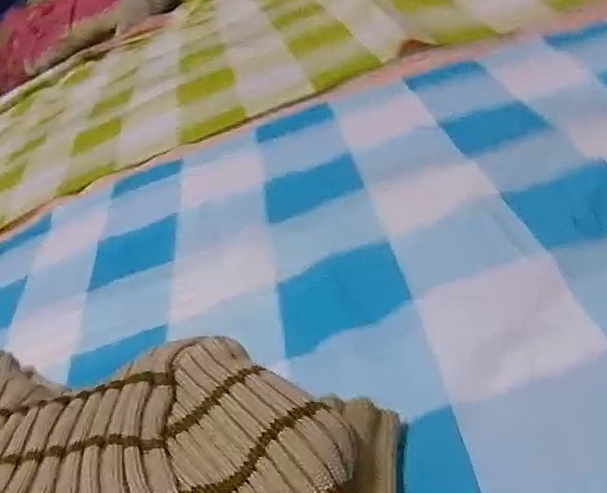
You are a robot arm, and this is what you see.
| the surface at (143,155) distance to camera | 49.6 cm |
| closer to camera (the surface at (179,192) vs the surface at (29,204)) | the surface at (179,192) |
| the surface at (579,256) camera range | 23.1 cm |
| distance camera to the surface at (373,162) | 36.4 cm |
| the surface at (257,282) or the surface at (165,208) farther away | the surface at (165,208) |
